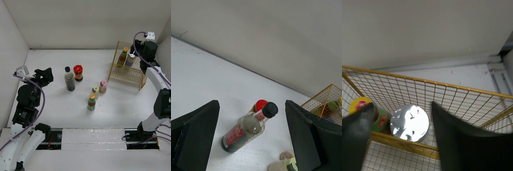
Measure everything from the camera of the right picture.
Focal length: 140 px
With the gripper opened to 0.04 metres, will the silver lid at pixel (409, 123) fit between the fingers?
Nope

How far off is the silver lid at pixel (409, 123) from whoever took this picture?
About 0.201 metres

